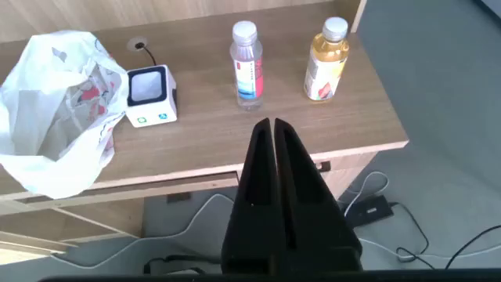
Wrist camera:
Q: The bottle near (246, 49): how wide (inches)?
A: 1.9
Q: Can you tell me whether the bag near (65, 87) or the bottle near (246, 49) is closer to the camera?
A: bottle
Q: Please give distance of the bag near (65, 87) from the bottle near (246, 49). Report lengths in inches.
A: 17.6
